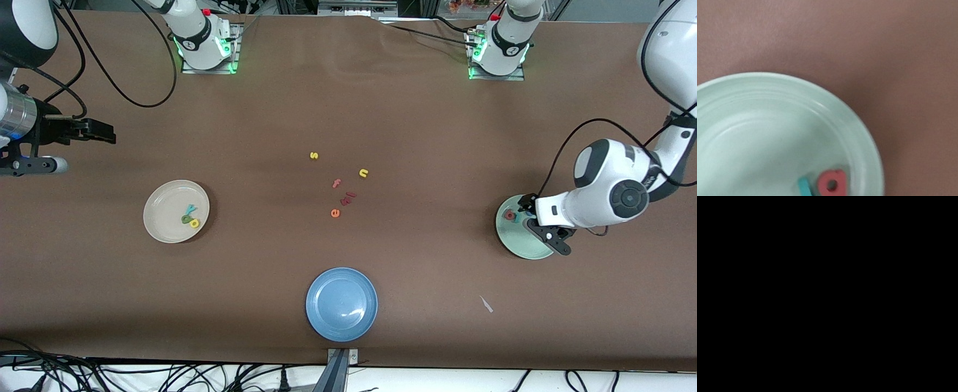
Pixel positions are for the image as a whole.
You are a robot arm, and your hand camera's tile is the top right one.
- Need to know the nearer one: the spot at (923, 113) or the spot at (699, 155).
A) the spot at (699, 155)
B) the spot at (923, 113)
- A
- Tell me which of the spot at (727, 122) and the spot at (939, 178) sits nearer to the lens.
A) the spot at (727, 122)
B) the spot at (939, 178)
- A
- Let me know the depth of the spot at (783, 47).
A) 231 mm
B) 146 mm
- A
- Where along the depth axis is the green plate at (722, 164), counting from the camera?
A) 106 mm
B) 226 mm
C) 483 mm
- B
- The spot at (863, 24) — depth?
A) 240 mm
B) 467 mm
C) 123 mm
D) 63 mm
- A
